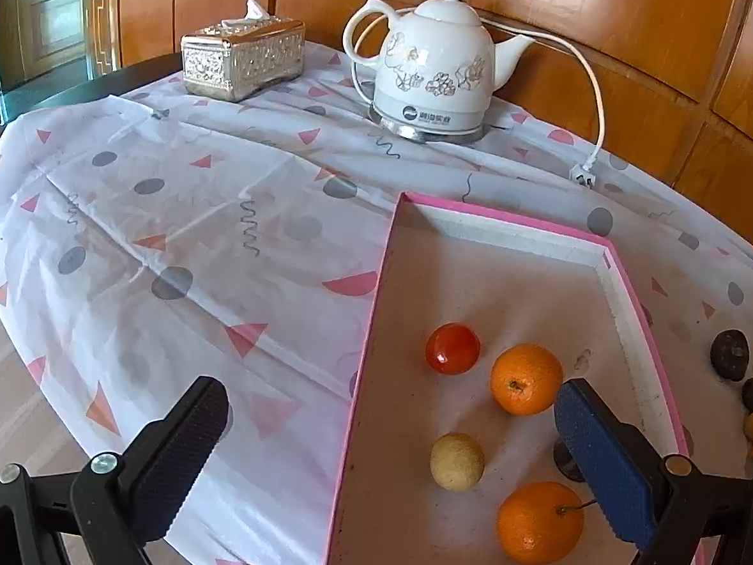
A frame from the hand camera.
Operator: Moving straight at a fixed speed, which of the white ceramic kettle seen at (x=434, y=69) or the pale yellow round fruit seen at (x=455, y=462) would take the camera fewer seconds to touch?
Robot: the pale yellow round fruit
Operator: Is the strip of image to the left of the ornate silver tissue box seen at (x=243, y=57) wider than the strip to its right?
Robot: no
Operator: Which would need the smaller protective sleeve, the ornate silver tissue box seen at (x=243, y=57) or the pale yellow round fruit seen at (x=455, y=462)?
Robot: the pale yellow round fruit
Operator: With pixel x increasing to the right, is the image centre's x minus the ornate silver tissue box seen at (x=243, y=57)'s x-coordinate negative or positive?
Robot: positive
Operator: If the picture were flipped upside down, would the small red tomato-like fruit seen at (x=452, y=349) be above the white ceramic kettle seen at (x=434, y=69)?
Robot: yes
